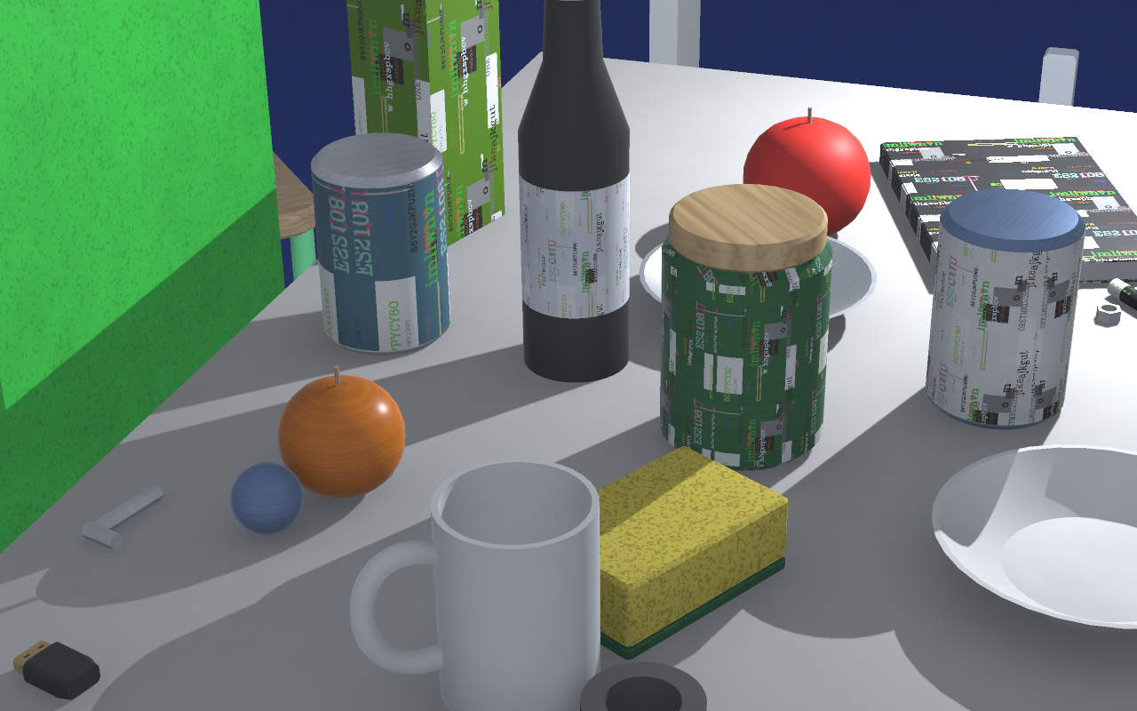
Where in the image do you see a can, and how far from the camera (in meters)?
(1004, 307), 0.985 meters

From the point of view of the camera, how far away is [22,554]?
0.930m

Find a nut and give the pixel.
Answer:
(1109, 313)

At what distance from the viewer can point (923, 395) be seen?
3.465ft

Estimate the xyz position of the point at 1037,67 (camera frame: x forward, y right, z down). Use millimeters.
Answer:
(3970, 962, -592)

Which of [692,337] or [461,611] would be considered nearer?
[461,611]

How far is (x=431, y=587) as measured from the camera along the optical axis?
2.957 feet

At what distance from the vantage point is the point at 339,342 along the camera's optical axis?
3.635 feet

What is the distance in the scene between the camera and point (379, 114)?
120.9 centimetres

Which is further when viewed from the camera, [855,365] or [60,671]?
[855,365]

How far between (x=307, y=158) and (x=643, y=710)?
2857 mm

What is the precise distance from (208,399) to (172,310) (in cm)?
53.9

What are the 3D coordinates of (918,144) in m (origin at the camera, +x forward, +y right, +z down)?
(1.340, 0.242, -0.146)

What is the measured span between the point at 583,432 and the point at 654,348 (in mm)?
103

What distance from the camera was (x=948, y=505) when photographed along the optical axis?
3.006ft

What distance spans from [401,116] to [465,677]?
19.37 inches

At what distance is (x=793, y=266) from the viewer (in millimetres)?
939

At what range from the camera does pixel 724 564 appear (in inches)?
34.40

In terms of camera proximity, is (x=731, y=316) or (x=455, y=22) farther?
(x=455, y=22)
